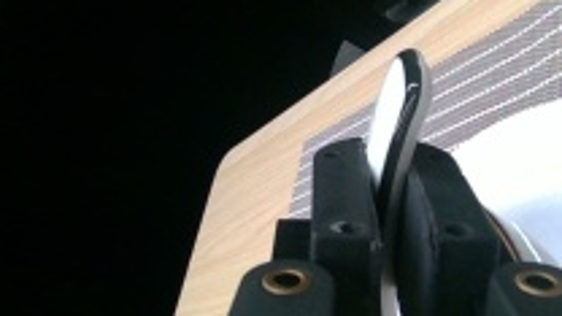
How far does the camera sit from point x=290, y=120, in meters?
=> 0.503 m or so.
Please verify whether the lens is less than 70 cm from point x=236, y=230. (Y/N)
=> Y
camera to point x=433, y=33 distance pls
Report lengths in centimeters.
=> Roughly 35.4 cm.
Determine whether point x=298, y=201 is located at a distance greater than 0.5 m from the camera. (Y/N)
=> N
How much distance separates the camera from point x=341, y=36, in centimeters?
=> Around 159.3 cm.
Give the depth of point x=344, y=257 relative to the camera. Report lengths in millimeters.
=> About 68 mm from the camera.
